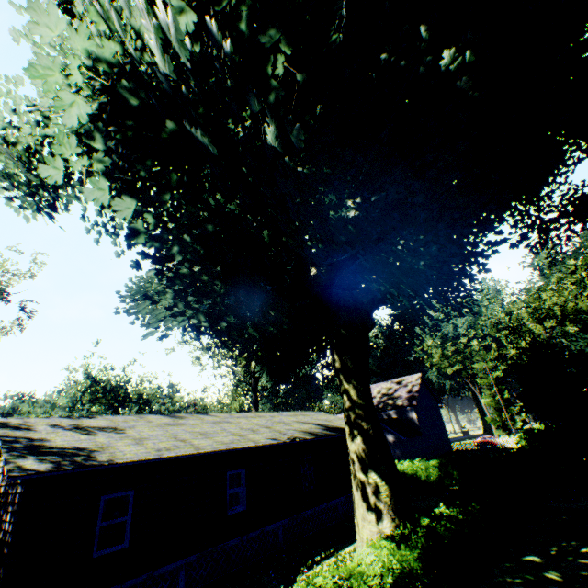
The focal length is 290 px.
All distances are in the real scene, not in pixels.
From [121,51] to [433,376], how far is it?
3300 inches

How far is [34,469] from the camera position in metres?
8.05

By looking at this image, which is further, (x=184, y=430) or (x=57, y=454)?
(x=184, y=430)

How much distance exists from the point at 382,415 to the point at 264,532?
31382 mm

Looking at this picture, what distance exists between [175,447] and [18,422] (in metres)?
6.74

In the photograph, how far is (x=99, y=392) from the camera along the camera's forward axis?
48156 mm

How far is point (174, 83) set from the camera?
5.59 meters

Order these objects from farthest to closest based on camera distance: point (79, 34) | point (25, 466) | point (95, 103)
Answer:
point (25, 466) → point (95, 103) → point (79, 34)

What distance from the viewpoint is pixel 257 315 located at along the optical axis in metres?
8.66

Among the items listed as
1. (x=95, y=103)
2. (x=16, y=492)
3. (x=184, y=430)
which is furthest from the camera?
(x=184, y=430)

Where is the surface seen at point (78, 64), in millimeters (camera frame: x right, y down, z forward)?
(-3581, -3810, 4887)

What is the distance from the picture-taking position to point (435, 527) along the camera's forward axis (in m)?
8.14

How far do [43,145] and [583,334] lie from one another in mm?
85453

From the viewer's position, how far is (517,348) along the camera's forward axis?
2119 centimetres

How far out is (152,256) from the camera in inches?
315

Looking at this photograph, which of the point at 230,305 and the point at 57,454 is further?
the point at 57,454

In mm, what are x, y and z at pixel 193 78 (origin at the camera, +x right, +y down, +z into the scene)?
(-1841, -3942, 5379)

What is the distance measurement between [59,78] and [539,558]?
16812 millimetres

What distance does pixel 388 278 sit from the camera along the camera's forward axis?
10.1m

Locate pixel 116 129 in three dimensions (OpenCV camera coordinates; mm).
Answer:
(-3484, -3232, 5762)

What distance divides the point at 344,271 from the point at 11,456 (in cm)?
1187

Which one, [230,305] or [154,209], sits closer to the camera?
[230,305]

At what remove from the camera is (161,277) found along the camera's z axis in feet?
26.4
